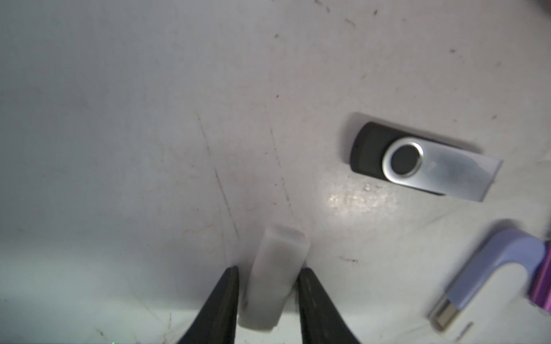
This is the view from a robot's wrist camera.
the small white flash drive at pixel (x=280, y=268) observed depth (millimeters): 90
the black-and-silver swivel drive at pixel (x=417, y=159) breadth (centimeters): 2
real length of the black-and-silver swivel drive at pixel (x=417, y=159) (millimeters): 54
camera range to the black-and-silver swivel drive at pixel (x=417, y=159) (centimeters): 7
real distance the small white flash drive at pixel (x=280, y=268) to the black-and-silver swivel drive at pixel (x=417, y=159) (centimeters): 7
